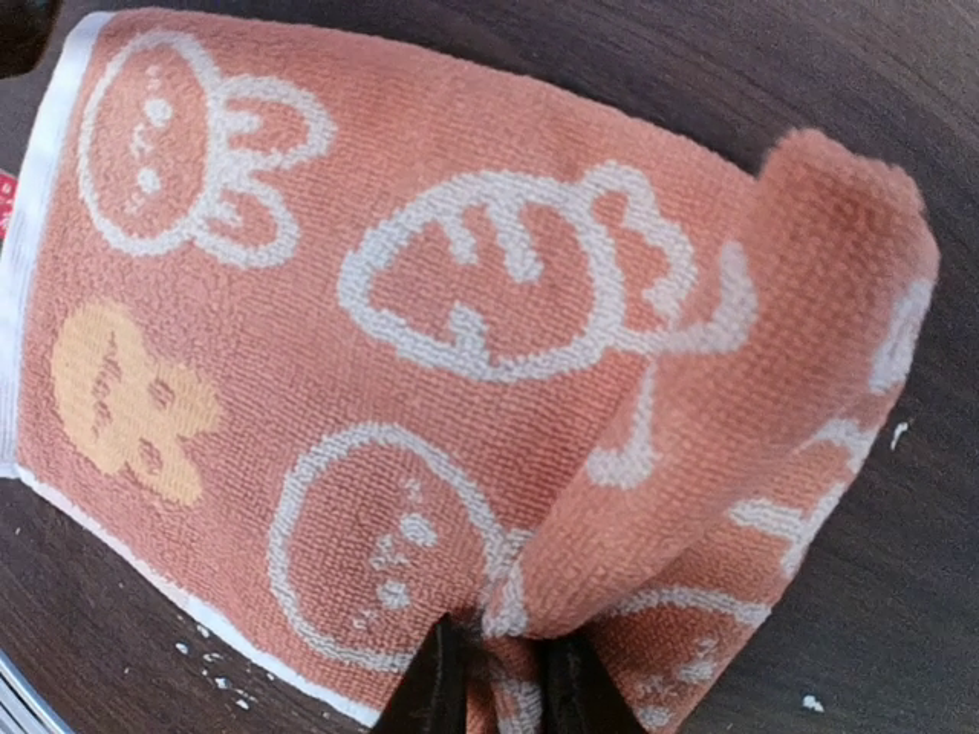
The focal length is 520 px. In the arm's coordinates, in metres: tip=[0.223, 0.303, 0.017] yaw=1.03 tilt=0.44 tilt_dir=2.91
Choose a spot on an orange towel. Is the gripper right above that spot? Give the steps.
Orange towel: at (392, 335)
Spot straight below the gripper: (505, 641)
Error right in the picture ≈ -0.016 m
Error up in the picture ≈ 0.060 m
Picture right, in the arm's axes = (cos(yaw), sin(yaw)) = (cos(1.03), sin(1.03)) = (0.515, 0.857)
Picture up, in the arm's axes = (-sin(yaw), cos(yaw)) = (-0.857, 0.515)
Move = error right * picture right + error up * picture up = -0.016 * (0.515, 0.857) + 0.060 * (-0.857, 0.515) = (-0.060, 0.017) m
New position = tip + move = (0.223, 0.303) + (-0.060, 0.017) = (0.163, 0.320) m
Length of the move = sqrt((-0.060)^2 + 0.017^2) = 0.062 m
Lined up (within 0.02 m)? 0.062 >= 0.02, so no
